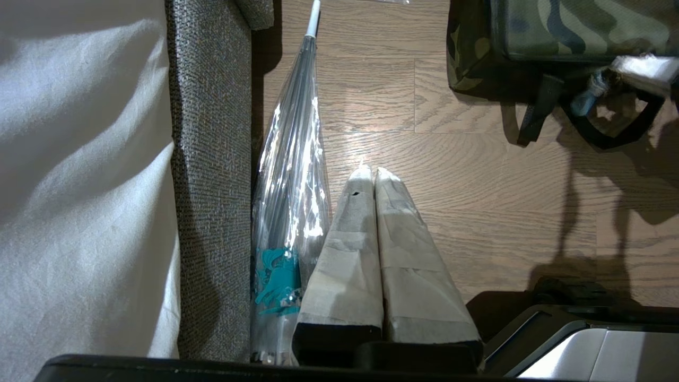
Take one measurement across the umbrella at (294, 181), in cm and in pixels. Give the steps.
True span ~ 11.2 cm
Edges: (257, 181), (327, 182)
Span in pixels = sqrt((327 - 257)**2 + (182 - 181)**2) = 70 px
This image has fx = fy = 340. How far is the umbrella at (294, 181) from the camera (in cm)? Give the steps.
Depth = focal length * true span / span in pixels = 340 * 11.2 / 70 = 54.4 cm
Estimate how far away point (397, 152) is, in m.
0.59
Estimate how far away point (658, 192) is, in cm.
58.4
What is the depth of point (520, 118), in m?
0.59
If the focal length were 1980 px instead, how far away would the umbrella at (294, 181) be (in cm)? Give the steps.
Depth = focal length * true span / span in pixels = 1980 * 11.2 / 70 = 316.8 cm
